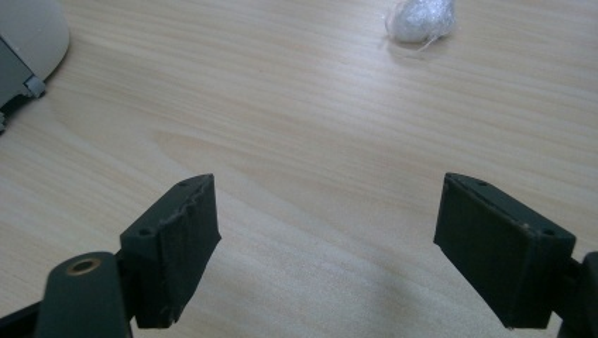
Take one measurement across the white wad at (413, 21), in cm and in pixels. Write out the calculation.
Real size ≈ 4.4 cm
Opposite edges: (385, 21), (454, 21)
Size in the image = 454 - 385 = 69 px
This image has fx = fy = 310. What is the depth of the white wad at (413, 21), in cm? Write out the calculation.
Depth = focal length · real size / size in the image = 310 · 4.4 / 69 = 19.8 cm
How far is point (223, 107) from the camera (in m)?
0.168
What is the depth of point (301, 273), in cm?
12.2
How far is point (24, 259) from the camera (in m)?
0.123
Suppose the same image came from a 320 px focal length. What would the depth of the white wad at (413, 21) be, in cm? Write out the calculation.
Depth = focal length · real size / size in the image = 320 · 4.4 / 69 = 20.4 cm
